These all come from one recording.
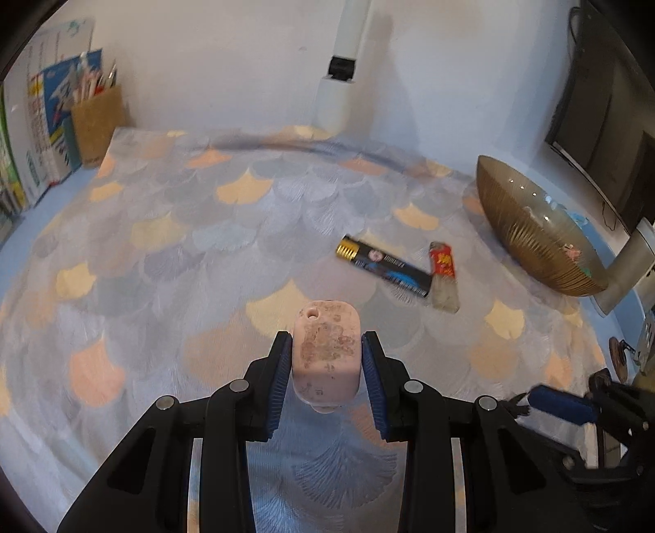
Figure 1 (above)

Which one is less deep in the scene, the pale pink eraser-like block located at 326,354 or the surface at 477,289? pale pink eraser-like block located at 326,354
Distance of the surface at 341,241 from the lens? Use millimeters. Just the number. 199
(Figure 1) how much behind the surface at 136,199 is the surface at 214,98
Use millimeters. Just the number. 88
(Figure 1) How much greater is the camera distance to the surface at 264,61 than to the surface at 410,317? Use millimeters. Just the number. 87
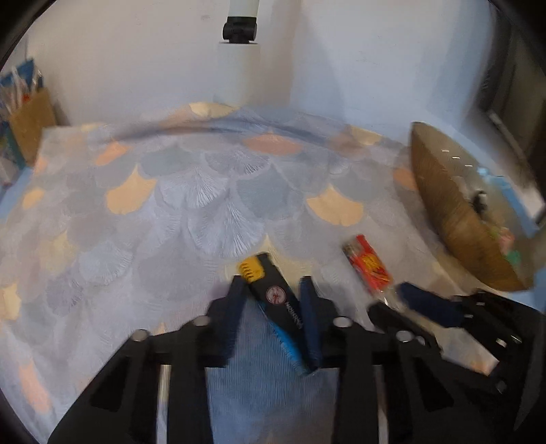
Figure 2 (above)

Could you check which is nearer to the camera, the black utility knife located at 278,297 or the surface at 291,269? black utility knife located at 278,297
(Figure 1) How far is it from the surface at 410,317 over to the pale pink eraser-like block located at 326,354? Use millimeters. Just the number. 87
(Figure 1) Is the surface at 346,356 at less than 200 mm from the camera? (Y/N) Y
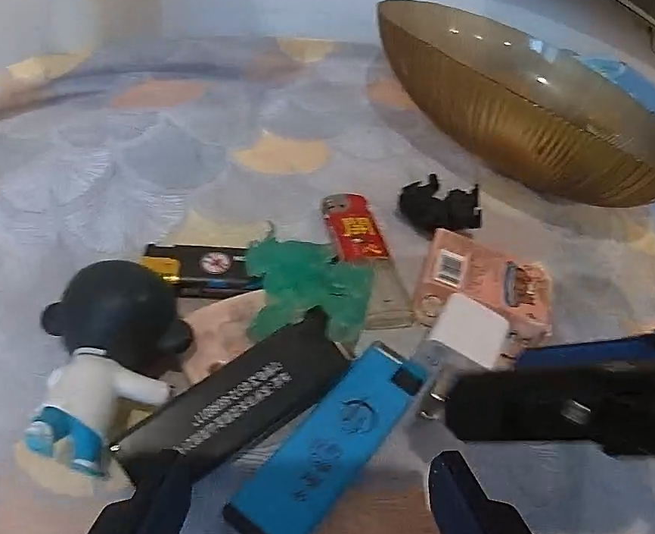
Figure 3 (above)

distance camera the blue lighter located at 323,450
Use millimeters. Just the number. 129
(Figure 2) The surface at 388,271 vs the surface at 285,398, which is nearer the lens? surface at 285,398
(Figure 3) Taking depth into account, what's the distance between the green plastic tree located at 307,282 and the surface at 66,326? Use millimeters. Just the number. 82
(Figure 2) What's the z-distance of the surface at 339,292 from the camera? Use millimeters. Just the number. 134
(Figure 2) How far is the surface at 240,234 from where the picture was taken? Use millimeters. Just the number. 148
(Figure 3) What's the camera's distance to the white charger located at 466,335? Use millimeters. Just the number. 154
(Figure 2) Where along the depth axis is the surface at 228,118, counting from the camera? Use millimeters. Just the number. 187
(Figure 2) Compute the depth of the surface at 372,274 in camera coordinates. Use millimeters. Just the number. 135
